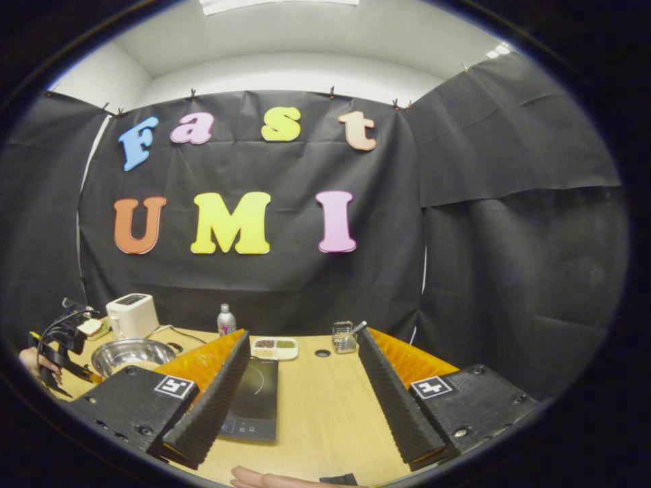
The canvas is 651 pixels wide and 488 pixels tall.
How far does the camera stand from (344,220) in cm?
95.3

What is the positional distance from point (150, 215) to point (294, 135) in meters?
0.861

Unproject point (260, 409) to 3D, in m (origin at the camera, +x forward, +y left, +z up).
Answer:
(0.307, 0.122, -0.389)

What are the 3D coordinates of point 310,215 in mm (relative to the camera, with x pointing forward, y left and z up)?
(954, 63, 141)

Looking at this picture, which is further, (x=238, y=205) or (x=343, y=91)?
(x=343, y=91)

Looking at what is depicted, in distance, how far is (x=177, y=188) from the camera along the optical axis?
2.769ft

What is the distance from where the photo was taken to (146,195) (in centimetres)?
79.4

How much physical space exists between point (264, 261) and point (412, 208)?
75.2cm

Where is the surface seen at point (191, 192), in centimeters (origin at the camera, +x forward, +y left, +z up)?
(86.4, 62.6, 28.3)

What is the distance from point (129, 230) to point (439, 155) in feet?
5.144

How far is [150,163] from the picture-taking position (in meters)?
0.803

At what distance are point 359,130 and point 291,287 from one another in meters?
0.986

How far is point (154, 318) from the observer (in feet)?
2.140

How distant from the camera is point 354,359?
1.969ft

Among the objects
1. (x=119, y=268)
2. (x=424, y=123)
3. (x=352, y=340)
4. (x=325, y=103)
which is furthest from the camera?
(x=325, y=103)

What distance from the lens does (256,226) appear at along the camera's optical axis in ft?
3.045

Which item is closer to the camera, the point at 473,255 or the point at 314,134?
the point at 473,255

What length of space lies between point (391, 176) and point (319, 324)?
34.36 inches

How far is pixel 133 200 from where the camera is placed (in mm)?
764

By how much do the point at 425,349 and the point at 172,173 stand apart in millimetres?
1577

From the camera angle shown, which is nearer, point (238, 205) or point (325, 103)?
point (238, 205)

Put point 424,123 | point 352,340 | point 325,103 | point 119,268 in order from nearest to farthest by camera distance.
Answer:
point 352,340, point 119,268, point 424,123, point 325,103

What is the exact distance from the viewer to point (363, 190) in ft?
3.177
